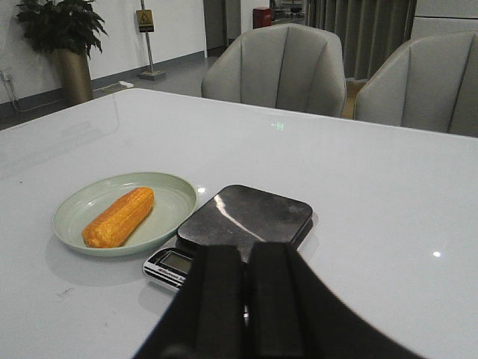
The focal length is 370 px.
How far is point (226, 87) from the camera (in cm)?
125.1
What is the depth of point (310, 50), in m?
1.161
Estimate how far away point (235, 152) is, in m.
0.741
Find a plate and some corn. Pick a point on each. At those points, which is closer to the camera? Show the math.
Plate: pixel (175, 194), depth: about 57.7 cm
Corn: pixel (113, 226), depth: about 46.0 cm
Depths: 46.0 < 57.7
Answer: corn
